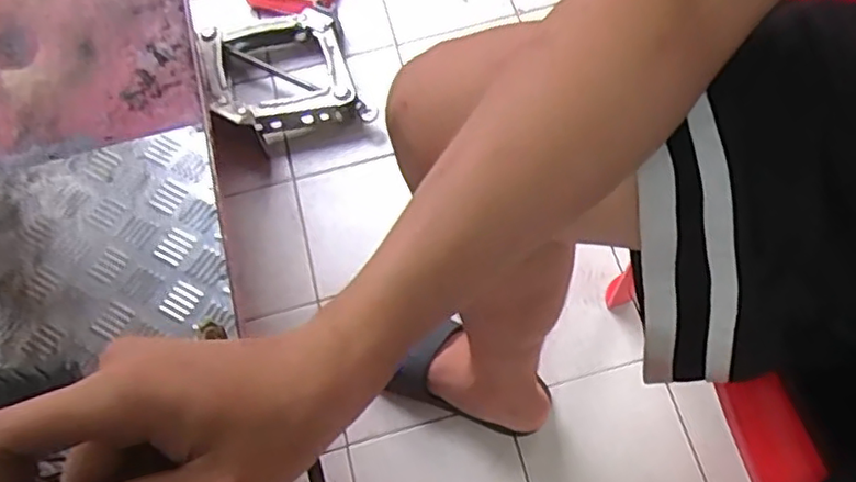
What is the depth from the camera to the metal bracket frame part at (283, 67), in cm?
100.3
